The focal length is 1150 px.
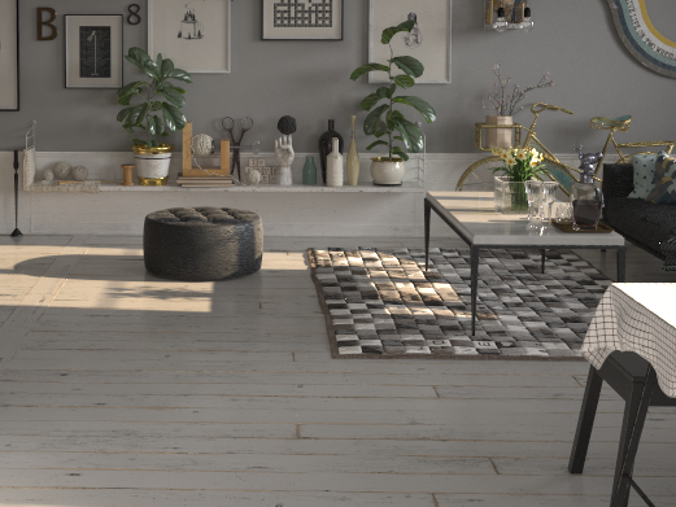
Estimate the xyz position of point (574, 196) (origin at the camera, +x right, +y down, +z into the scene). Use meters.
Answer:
(1.14, -0.29, 5.74)

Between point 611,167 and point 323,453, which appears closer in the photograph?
point 323,453

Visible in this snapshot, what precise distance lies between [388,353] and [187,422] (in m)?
1.22

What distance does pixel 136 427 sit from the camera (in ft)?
14.4

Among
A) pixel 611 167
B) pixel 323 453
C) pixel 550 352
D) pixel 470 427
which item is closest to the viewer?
pixel 323 453

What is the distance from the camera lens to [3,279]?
670 cm

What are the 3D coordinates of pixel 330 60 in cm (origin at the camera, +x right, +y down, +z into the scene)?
(-5, -136, 807)

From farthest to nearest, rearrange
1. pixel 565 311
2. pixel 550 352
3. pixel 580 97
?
1. pixel 580 97
2. pixel 565 311
3. pixel 550 352

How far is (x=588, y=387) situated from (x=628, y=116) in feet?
14.5

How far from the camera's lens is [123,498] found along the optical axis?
3.76m

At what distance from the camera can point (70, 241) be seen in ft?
25.8

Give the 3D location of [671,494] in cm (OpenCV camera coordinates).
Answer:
(106, 76, 399)

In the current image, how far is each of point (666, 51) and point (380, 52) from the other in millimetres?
1985

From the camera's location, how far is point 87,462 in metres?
4.03

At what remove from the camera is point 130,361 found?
519cm

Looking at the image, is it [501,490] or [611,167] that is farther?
[611,167]

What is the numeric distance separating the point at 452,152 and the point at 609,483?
4451 millimetres

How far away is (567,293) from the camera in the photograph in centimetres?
666

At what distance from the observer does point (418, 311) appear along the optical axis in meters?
6.12

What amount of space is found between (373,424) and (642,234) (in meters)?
3.05

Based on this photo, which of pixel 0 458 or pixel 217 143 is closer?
pixel 0 458

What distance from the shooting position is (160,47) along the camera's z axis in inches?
312

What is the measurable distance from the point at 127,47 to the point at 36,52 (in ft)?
2.14
